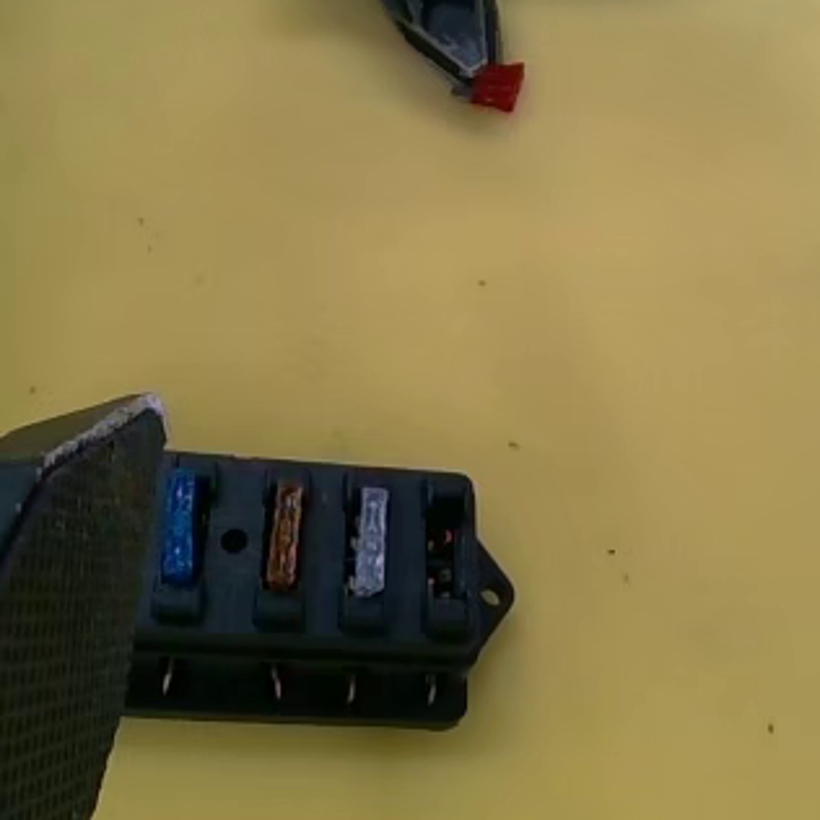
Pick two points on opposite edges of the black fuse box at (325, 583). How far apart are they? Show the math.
Actual span ≈ 4.6 cm
Edge pixels: (316, 719), (334, 465)
Span in the image = √((334 - 316)² + (719 - 465)²) = 255 px
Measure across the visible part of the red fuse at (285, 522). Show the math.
Actual span ≈ 1.9 cm
Edge pixels: (280, 591), (289, 485)
Span in the image = √((289 - 280)² + (591 - 485)²) = 106 px
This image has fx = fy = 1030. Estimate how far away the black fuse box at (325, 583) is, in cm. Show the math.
Distance = focal length · actual span / span in the image = 1030 · 4.6 / 255 = 18.6 cm
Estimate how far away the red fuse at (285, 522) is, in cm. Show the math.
Distance = focal length · actual span / span in the image = 1030 · 1.9 / 106 = 18.5 cm
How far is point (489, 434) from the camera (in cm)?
22.2
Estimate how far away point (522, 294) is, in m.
0.24
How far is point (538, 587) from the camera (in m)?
0.21
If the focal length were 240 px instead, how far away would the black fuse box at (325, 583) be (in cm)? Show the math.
Distance = focal length · actual span / span in the image = 240 · 4.6 / 255 = 4.3 cm
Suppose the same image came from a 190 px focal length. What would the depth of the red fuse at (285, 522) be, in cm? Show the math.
Distance = focal length · actual span / span in the image = 190 · 1.9 / 106 = 3.4 cm
